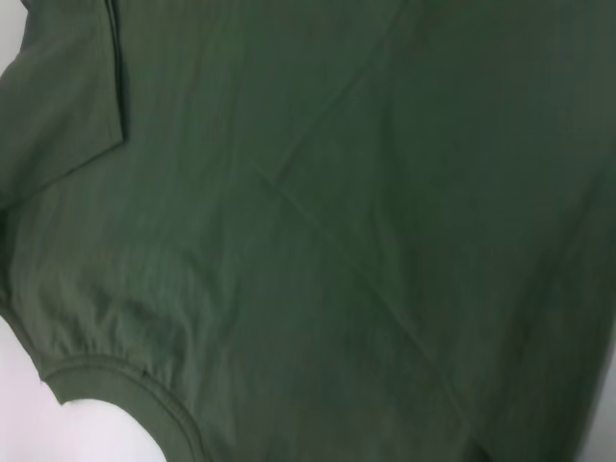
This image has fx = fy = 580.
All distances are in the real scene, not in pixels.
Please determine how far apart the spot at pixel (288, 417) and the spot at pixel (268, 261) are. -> Roughly 73 mm.
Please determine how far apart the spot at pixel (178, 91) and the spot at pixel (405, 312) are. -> Roughly 201 mm.
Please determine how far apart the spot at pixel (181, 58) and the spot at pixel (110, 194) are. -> Roughly 101 mm.
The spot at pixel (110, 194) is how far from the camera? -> Roughly 381 mm.
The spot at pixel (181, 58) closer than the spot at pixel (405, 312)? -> No.
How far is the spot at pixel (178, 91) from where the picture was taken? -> Roughly 348 mm.
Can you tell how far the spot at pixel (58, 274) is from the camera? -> Roughly 409 mm.
